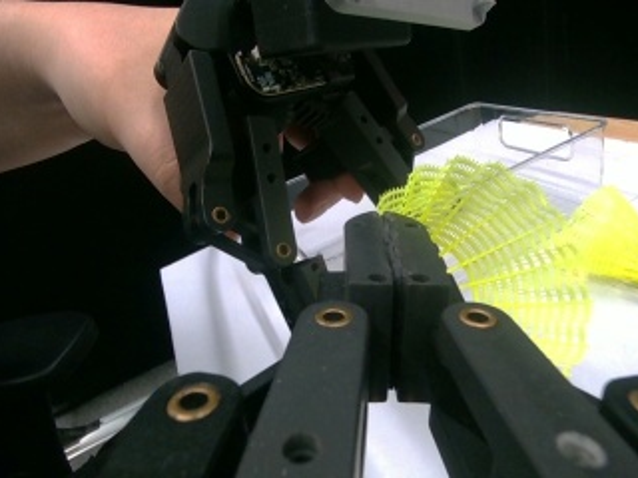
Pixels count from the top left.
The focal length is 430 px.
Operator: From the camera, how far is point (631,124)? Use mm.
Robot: About 494 millimeters
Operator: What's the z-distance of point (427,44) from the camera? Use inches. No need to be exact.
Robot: About 48 inches
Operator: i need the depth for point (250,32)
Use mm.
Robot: About 143 millimeters
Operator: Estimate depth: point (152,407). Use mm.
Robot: About 58 millimeters
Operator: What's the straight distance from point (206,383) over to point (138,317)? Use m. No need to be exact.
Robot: About 1.33 meters
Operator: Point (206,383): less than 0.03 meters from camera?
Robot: No
